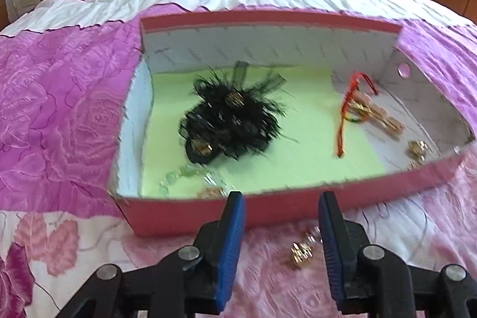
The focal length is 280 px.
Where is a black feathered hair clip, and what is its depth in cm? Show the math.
Location: (232, 121)
Edge pixels: (189, 110), (275, 115)
Size in pixels = √((275 - 189)² + (115 - 110)²) = 86 px
Actual size ≈ 6.6 cm
Distance = focal length × actual size / size in pixels = 280 × 6.6 / 86 = 21.5 cm
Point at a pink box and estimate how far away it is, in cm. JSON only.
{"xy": [185, 42], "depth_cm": 23.7}
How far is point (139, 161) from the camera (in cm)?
19.6
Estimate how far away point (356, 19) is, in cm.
25.7
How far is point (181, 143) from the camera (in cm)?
22.2
